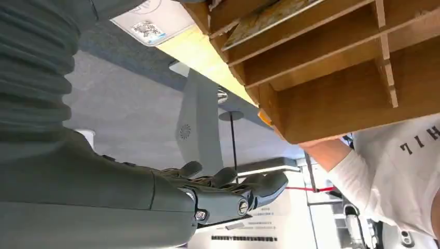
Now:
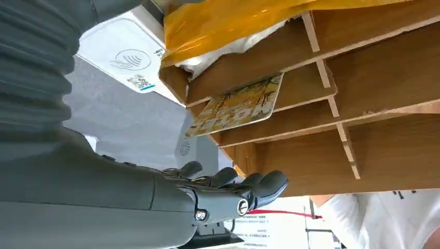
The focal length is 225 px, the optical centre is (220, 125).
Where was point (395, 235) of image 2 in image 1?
[405, 190]
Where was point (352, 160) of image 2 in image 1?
[392, 84]
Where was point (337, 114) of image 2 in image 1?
[383, 23]
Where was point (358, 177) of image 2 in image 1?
[396, 105]
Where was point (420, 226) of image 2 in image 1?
[430, 178]
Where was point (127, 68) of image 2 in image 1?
[135, 11]
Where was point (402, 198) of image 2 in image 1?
[411, 153]
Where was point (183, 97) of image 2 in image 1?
[206, 26]
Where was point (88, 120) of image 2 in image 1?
[83, 113]
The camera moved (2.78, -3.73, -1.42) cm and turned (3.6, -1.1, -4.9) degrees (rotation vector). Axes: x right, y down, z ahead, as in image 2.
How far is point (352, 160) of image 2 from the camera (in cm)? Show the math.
In image 1: (392, 84)
Lens distortion: small
Corrected for the turn = (392, 84) rotated by (-3.6, 1.1, 4.9) degrees = (400, 113)
Shift in x = 400 − 352 = 48 px
Pixels from centre = 400 − 220 = 180 px
Depth = (focal length × move right − pixels from centre × move ahead) ÷ shift = (225 × 2.78 − 180 × (-1.42)) ÷ 48 = (625.5 − (-255.6)) ÷ 48 = 881.1 ÷ 48 = 18.4 cm
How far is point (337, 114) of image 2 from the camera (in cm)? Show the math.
In image 1: (383, 23)
Lens distortion: small
Corrected for the turn = (383, 23) rotated by (-3.6, 1.1, 4.9) degrees = (393, 52)
Shift in y = 52 − 114 = -62 px
Pixels from centre = 52 − 125 = -73 px
Depth = (focal length × move down − pixels from centre × move ahead) ÷ shift = (225 × (-3.73) − (-73) × (-1.42)) ÷ (-62) = (-839.25 − 103.66) ÷ (-62) = -942.91 ÷ (-62) = 15.2 cm
